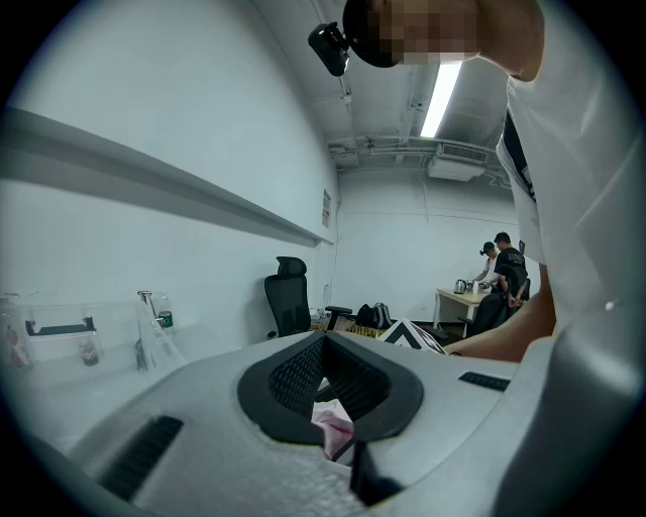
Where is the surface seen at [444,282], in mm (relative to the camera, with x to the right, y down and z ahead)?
(2149, 462, 2262)

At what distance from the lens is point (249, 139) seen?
74.3 cm

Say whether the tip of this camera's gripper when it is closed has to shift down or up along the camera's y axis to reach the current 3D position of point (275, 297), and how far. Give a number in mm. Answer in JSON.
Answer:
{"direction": "down", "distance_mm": 233}

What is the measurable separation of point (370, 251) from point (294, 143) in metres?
2.05

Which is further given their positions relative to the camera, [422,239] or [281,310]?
[422,239]

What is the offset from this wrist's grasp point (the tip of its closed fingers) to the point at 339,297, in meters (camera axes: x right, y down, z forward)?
(0.307, 0.704, 2.624)

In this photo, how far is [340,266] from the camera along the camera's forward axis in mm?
2763

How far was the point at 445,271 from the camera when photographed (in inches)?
89.30

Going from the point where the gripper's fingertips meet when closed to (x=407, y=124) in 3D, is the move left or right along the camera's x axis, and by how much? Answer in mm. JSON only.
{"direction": "right", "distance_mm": 1188}

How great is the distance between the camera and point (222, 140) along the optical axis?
1.893 ft

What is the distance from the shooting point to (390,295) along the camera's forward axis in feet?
8.24

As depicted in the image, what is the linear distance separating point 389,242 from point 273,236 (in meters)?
2.04

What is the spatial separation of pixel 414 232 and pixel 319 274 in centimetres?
180.7

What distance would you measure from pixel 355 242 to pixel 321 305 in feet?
4.12

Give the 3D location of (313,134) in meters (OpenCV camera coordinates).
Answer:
(-0.112, -1.507, 1.609)

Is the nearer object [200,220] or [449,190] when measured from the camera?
[200,220]

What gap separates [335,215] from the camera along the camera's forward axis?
2.73 metres

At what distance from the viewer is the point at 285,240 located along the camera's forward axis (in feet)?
4.94

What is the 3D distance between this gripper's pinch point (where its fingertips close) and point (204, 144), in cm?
85.9

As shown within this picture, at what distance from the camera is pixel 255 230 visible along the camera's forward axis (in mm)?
1101

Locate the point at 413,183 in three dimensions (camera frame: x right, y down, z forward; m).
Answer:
(1.706, -1.369, 2.475)

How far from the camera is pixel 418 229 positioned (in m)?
2.44

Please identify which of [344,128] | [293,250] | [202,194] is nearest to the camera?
[202,194]

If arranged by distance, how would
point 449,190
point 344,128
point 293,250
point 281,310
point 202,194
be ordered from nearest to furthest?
point 202,194 < point 281,310 < point 293,250 < point 344,128 < point 449,190

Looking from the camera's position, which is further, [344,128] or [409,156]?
[409,156]

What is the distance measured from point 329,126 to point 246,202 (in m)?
1.94

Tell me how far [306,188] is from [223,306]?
53.06 inches
